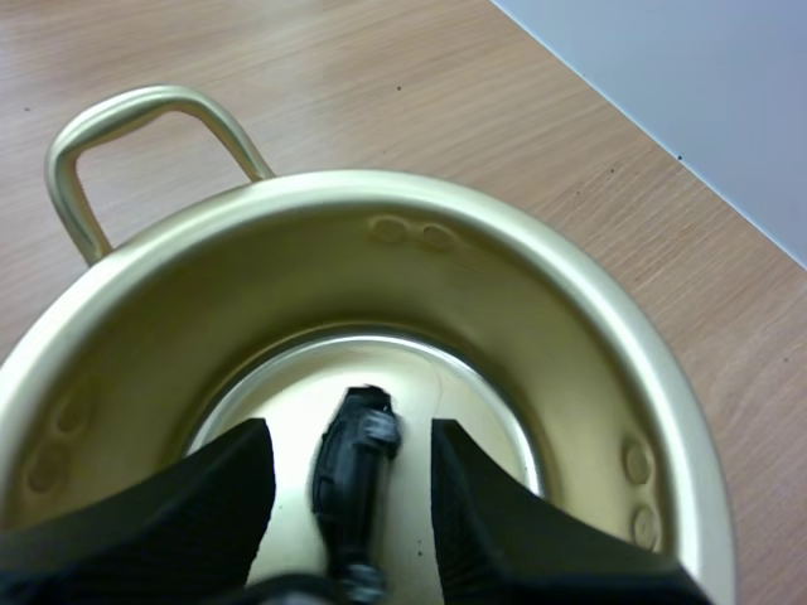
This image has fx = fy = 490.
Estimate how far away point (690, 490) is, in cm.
9.7
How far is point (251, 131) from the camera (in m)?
0.247
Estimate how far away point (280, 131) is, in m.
0.248
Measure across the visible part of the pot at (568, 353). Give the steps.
Real size ~ 14.9 cm
Edge pixels: (56, 301), (706, 426)
Apparent size = sqrt((706 - 56)**2 + (426 - 301)**2) = 662 px
